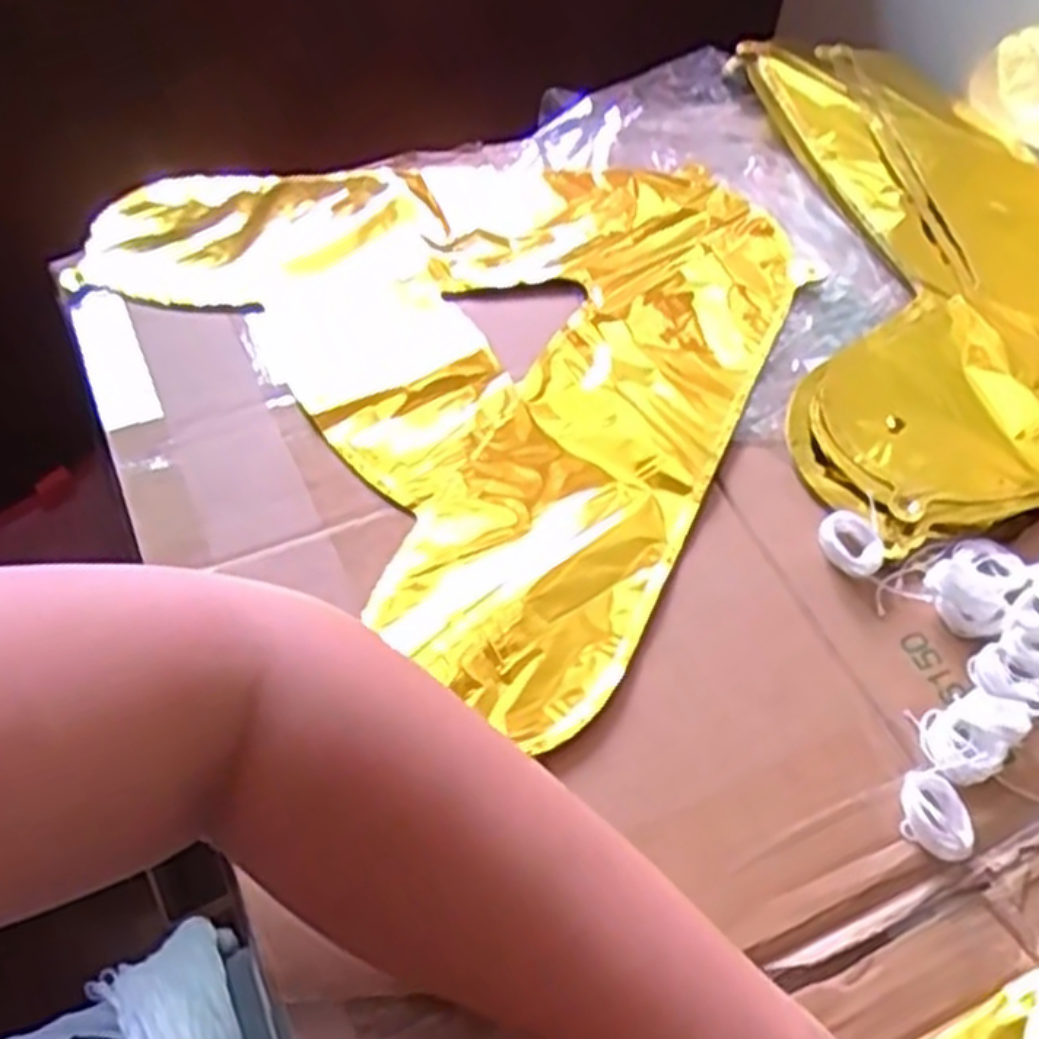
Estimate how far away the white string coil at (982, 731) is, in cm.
40.9
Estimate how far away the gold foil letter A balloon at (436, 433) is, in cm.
55.1
